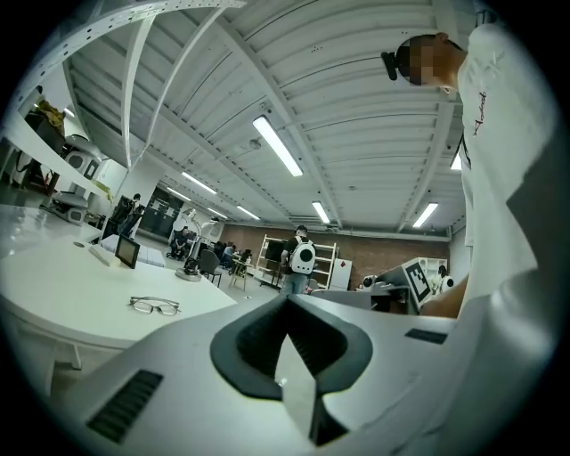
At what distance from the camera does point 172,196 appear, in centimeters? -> 407 cm.
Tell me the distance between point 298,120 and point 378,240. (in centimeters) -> 433 cm.
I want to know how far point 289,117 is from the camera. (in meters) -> 1.46 m.
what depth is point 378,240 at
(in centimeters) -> 400 cm.
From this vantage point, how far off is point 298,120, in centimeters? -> 159 cm.
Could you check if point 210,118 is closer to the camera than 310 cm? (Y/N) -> Y.
